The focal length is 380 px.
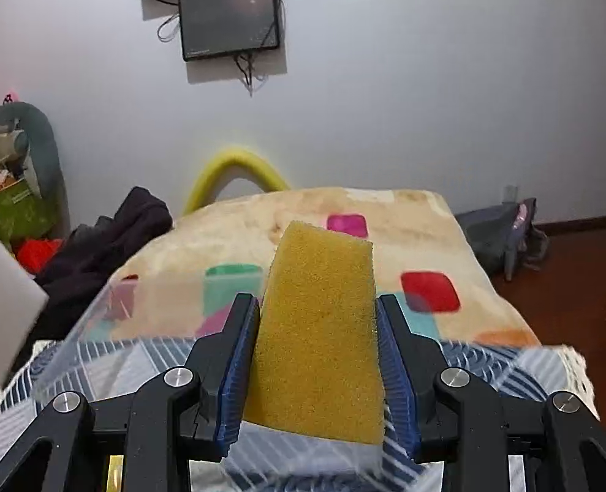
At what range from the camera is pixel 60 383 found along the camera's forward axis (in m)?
0.323

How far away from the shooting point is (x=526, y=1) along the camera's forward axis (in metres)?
1.196

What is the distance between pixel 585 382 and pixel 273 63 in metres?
1.473

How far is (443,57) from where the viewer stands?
1353mm

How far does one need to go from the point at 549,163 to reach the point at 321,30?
1256mm

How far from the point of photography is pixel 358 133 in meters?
1.521

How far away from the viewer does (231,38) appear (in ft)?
4.200

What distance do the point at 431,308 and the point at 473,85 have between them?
1.266 meters

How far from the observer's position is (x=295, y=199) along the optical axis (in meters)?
0.905

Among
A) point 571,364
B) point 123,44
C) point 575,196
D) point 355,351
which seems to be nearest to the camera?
point 355,351

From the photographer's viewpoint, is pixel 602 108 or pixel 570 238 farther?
pixel 570 238

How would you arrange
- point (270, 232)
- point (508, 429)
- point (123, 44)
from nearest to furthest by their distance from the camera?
point (508, 429)
point (270, 232)
point (123, 44)

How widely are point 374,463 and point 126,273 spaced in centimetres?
62.0

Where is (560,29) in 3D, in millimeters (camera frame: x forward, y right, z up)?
(1234, 1198, 979)

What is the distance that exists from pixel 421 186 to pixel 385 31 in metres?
0.700

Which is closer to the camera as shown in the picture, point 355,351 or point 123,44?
point 355,351

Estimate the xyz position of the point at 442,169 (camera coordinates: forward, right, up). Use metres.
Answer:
(1.586, 0.623, 0.336)

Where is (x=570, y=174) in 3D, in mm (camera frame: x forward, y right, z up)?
(1572, 1378, 344)

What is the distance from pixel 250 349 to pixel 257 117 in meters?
1.515

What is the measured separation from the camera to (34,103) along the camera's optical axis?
1438 millimetres

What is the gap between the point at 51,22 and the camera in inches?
49.53

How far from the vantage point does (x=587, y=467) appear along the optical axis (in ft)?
0.161

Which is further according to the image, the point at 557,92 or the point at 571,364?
the point at 557,92
